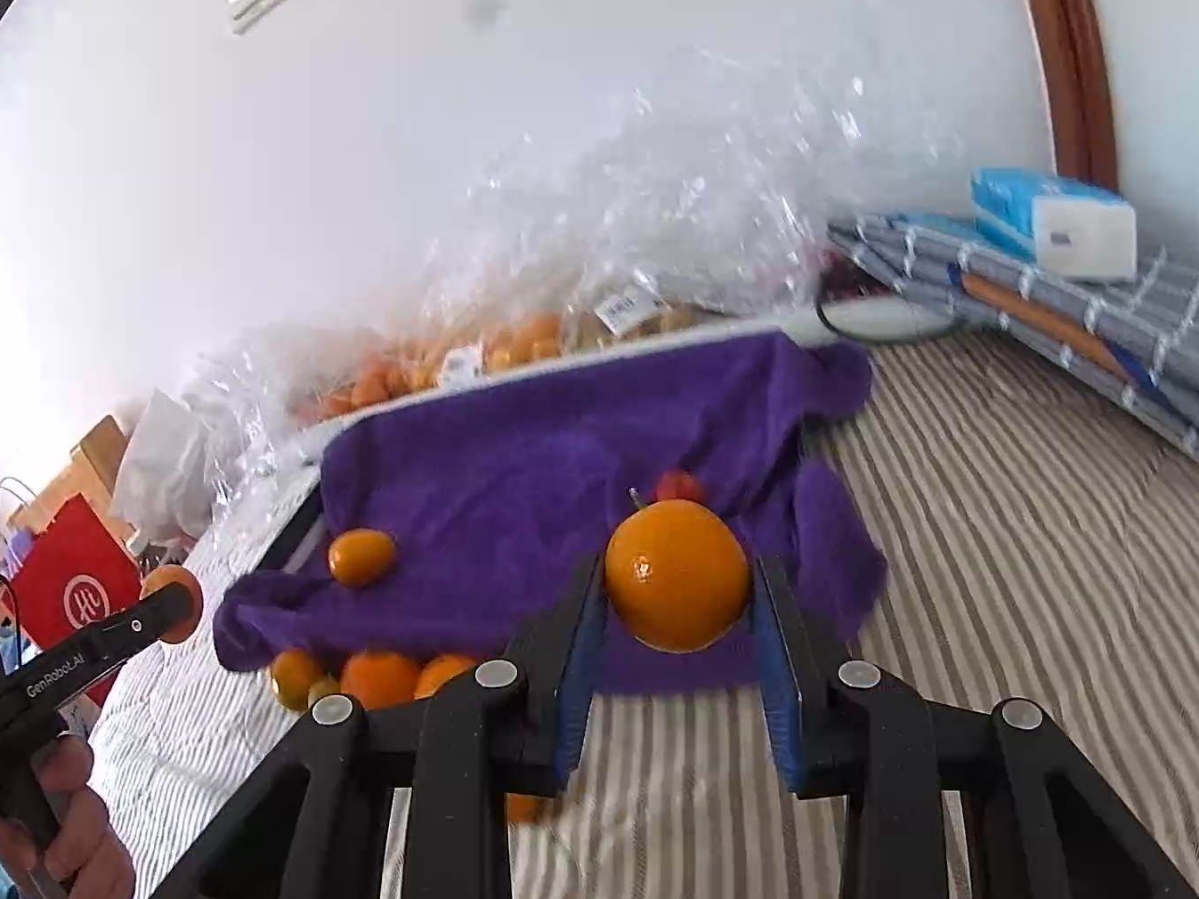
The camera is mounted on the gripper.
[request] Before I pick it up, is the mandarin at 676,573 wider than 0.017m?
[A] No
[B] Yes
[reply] B
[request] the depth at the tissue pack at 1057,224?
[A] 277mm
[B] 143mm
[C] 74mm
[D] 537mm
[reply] A
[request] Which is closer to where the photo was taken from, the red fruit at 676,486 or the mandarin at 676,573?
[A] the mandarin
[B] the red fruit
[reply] A
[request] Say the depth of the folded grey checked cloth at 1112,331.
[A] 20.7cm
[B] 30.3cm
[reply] A
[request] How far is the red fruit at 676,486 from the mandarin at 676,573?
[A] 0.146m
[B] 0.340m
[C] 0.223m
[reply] A
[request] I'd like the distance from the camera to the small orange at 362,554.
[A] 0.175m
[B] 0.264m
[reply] B
